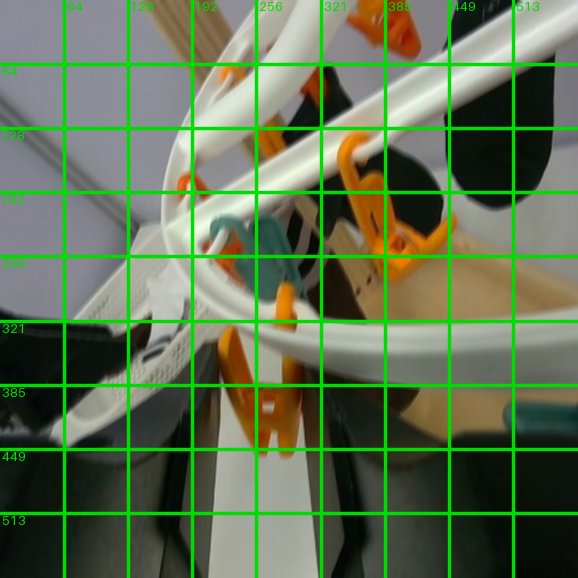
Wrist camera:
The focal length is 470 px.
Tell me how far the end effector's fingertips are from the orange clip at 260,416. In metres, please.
0.019
